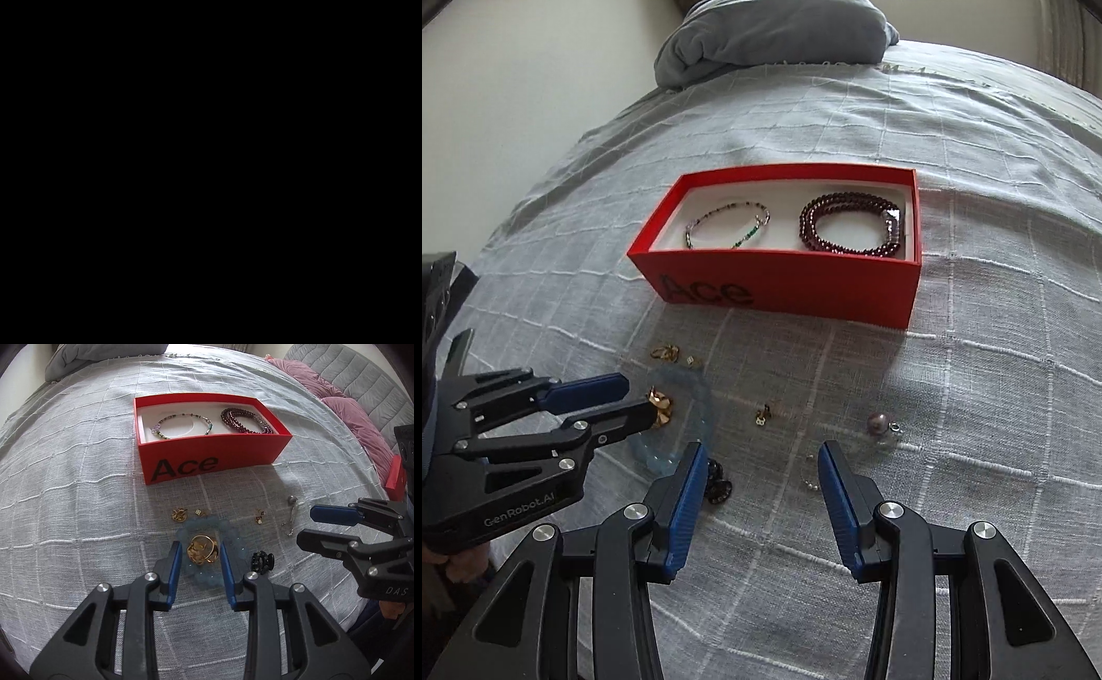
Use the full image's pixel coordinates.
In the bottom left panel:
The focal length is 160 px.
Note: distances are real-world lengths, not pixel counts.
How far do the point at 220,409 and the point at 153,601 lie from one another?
0.218 metres

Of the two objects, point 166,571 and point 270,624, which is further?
point 166,571

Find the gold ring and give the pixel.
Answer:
[201, 552]

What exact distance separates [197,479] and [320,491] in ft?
0.668

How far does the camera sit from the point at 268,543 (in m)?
0.155

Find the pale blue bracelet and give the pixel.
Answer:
[233,543]

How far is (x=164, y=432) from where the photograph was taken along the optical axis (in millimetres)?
148

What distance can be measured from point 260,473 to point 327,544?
0.131 metres

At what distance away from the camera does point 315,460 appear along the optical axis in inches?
9.49

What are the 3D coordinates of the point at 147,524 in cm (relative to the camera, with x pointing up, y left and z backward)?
(-1.6, 5.0, -14.4)

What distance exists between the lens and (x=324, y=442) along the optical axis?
11.59 inches

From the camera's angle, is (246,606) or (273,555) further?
(273,555)

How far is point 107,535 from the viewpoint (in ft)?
0.433

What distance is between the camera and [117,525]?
0.450 ft

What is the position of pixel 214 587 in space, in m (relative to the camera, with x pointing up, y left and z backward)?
(-0.073, -0.013, -0.129)

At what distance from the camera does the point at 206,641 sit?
0.104 metres

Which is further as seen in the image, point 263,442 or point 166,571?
point 263,442

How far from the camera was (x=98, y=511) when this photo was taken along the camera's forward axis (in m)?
0.140

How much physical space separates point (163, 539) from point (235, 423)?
151 millimetres
